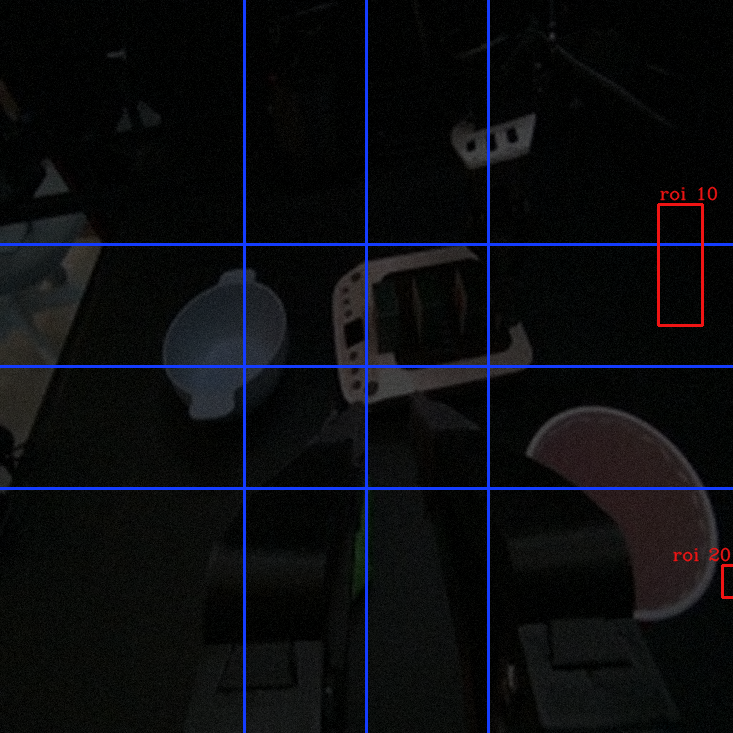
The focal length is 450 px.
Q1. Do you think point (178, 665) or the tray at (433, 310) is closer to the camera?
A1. point (178, 665)

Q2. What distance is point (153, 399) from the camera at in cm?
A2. 45.8 cm

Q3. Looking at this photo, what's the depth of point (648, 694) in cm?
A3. 6.4 cm

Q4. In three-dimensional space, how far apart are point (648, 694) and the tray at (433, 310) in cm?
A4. 35.0 cm

